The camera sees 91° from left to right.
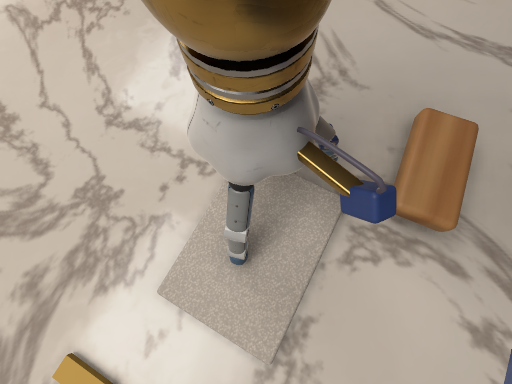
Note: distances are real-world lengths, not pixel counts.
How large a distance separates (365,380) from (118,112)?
40.0 cm

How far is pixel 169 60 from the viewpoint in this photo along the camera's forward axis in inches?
13.54

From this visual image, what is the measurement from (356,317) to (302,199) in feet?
0.412

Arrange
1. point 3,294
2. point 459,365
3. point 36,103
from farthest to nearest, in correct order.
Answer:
point 36,103
point 3,294
point 459,365

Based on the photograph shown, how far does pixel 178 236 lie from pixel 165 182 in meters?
0.066

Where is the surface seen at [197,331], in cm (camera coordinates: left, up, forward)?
(5.7, -13.5, 24.2)

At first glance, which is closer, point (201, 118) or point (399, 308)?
point (201, 118)

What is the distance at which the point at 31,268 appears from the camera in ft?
0.875

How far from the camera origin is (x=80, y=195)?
0.950 ft

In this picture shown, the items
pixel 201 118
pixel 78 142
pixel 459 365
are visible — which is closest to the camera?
pixel 201 118

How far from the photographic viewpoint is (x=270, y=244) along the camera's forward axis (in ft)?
0.841

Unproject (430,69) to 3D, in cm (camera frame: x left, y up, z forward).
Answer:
(-22.6, 15.8, 32.3)

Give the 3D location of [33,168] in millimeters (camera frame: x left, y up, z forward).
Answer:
(270, 28, 302)

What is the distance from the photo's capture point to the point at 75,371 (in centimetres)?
22.9

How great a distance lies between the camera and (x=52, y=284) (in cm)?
26.1

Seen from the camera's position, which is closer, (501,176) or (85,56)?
(501,176)

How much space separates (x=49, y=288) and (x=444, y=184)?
0.418m

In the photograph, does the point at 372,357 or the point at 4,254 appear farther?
the point at 4,254

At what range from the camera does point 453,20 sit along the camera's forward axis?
13.60 inches

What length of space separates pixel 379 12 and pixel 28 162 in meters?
0.506

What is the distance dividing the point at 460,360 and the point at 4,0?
757 millimetres

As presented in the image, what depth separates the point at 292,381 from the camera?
0.745 ft

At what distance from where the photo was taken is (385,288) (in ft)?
0.811
